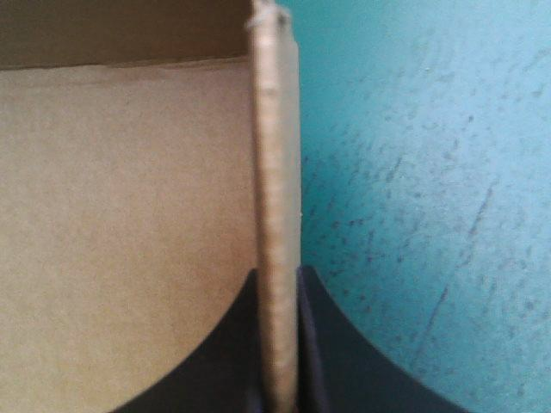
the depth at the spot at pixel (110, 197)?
~178 millimetres
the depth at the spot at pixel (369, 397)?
~62 millimetres
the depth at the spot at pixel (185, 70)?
~169 millimetres
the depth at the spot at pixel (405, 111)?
~238 millimetres
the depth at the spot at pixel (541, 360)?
~200 millimetres
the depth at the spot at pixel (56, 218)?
~181 millimetres
